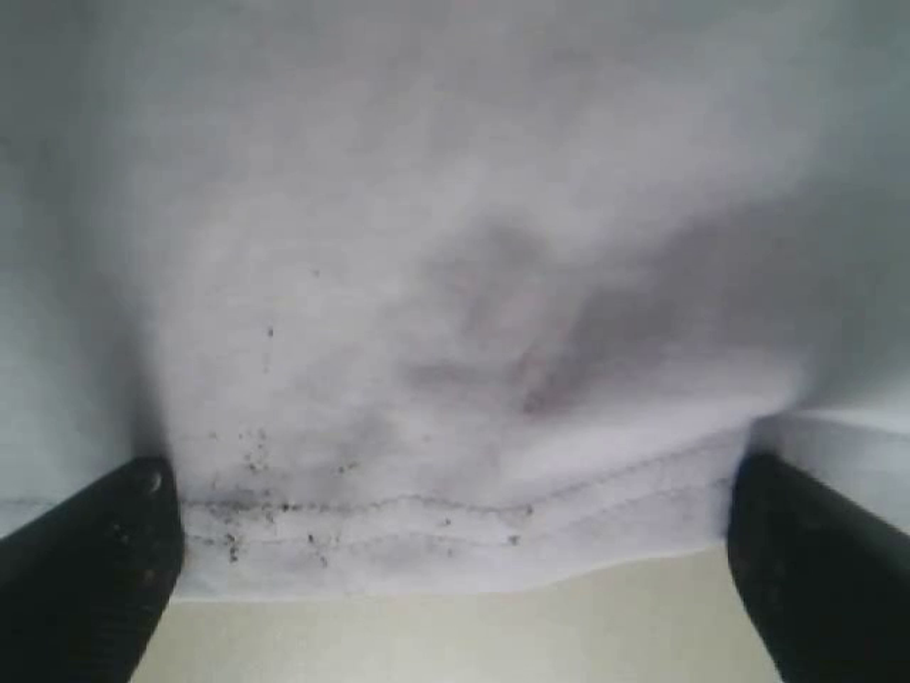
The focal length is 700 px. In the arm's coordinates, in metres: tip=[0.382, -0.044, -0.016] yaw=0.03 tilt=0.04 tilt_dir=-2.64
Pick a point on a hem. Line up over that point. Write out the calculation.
Hem: pixel (427, 520)
Where the gripper would land: (462, 513)
Offset right in the image ≈ -0.006 m
Offset up in the image ≈ 0.001 m
Image right, in the arm's axes = (cos(yaw), sin(yaw)) = (cos(0.03), sin(0.03)) = (1.000, 0.030)
Image up, in the arm's axes = (-sin(yaw), cos(yaw)) = (-0.030, 1.000)
Move = offset right × image right + offset up × image up = -0.006 × (1.000, 0.030) + 0.001 × (-0.030, 1.000) = (-0.006, 0.001) m
New position = tip + move = (0.382, -0.044) + (-0.006, 0.001) = (0.376, -0.043) m
Distance to move = √((-0.006)² + 0.001²) = 0.006 m
Lined up already (within 0.02 m)? 0.006 < 0.02, so yes
